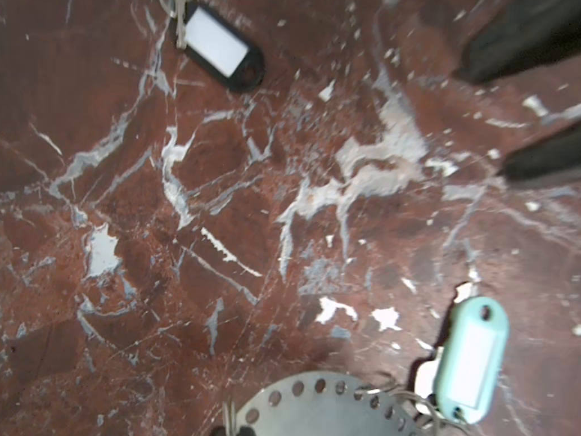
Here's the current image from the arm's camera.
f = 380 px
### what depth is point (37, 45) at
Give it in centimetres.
16.2 cm

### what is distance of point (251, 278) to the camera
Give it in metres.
0.161 m

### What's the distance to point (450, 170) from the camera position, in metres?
0.177 m

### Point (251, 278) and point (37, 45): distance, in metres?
0.140 m

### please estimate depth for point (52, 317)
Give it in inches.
5.9 in

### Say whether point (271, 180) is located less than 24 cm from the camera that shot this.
Yes

